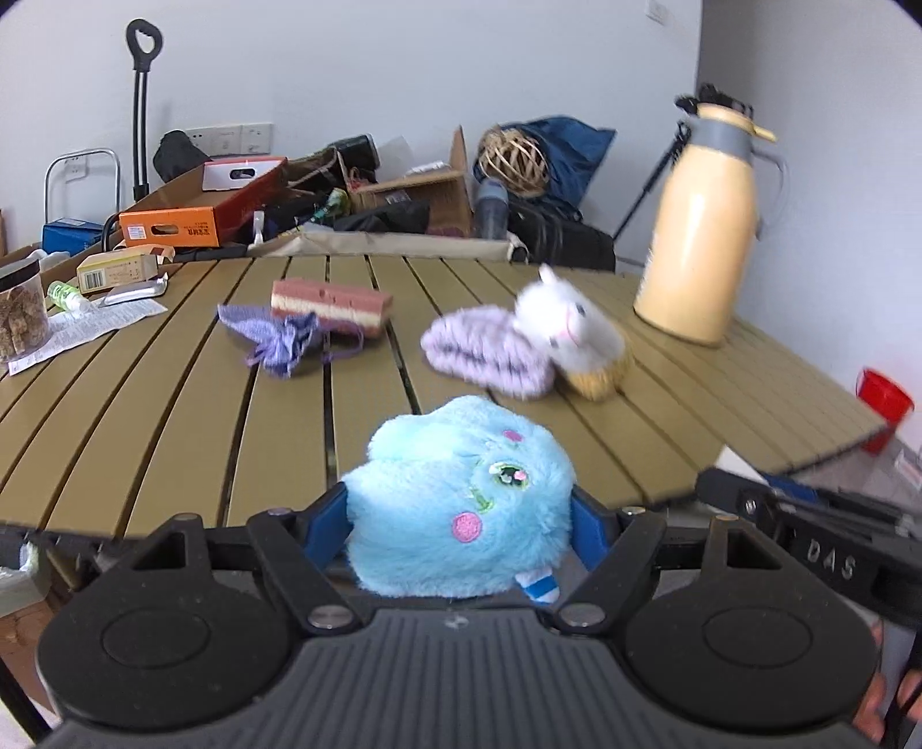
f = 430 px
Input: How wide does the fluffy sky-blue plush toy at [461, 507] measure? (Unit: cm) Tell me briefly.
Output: Approximately 7.2 cm.
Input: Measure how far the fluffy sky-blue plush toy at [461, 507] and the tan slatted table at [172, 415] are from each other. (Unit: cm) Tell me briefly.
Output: I'd say 23.5 cm.
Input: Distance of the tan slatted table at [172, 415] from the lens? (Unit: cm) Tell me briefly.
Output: It's about 24.9 cm away.
